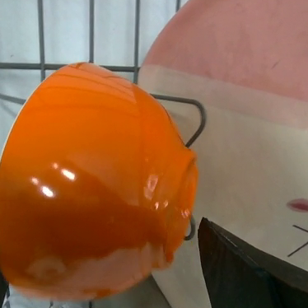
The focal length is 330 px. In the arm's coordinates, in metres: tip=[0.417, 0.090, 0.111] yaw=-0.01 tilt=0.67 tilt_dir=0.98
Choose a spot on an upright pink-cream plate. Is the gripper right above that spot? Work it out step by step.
Upright pink-cream plate: at (276, 124)
Where the gripper would land: (106, 227)
Error right in the image: about 0.075 m
Error up in the image: about 0.046 m
Image right, in the arm's axes = (cos(yaw), sin(yaw)) = (cos(-0.01), sin(-0.01)) = (1.000, -0.010)
Image up, in the arm's axes = (-sin(yaw), cos(yaw)) = (0.010, 1.000)
Move = error right * image right + error up * image up = 0.075 * (1.000, -0.010) + 0.046 * (0.010, 1.000) = (0.075, 0.045) m
Goal = tip + move = (0.417, 0.090) + (0.075, 0.045) = (0.492, 0.135) m
Distance to move = sqrt(0.075^2 + 0.045^2) = 0.087 m
Lined up (within 0.02 m)? 0.087 >= 0.02, so no
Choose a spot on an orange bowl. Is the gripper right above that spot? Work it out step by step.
Orange bowl: at (88, 205)
Where the gripper would land: (106, 227)
Error right in the image: about -0.016 m
Error up in the image: about 0.024 m
Image right, in the arm's axes = (cos(yaw), sin(yaw)) = (cos(-0.01), sin(-0.01)) = (1.000, -0.010)
Image up, in the arm's axes = (-sin(yaw), cos(yaw)) = (0.010, 1.000)
Move = error right * image right + error up * image up = -0.016 * (1.000, -0.010) + 0.024 * (0.010, 1.000) = (-0.016, 0.024) m
Goal = tip + move = (0.417, 0.090) + (-0.016, 0.024) = (0.401, 0.114) m
Distance to move = sqrt((-0.016)^2 + 0.024^2) = 0.029 m
Lined up (within 0.02 m)? 0.029 >= 0.02, so no
